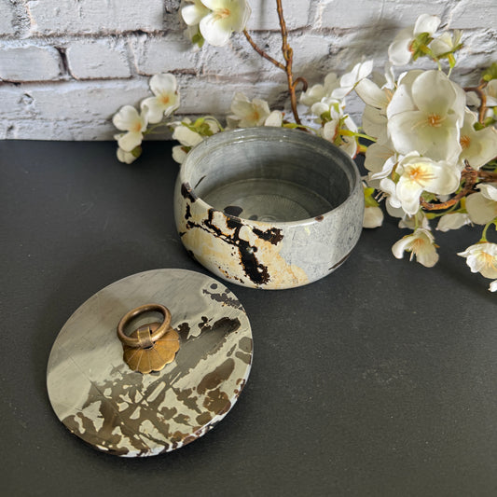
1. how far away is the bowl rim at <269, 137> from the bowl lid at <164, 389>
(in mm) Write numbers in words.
one hundred seventy-nine millimetres
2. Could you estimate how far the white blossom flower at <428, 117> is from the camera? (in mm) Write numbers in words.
three hundred seventy-eight millimetres
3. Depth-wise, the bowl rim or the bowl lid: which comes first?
the bowl lid
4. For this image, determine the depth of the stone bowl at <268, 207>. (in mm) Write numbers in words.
four hundred sixty-seven millimetres
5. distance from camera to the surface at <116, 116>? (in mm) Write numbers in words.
five hundred twelve millimetres
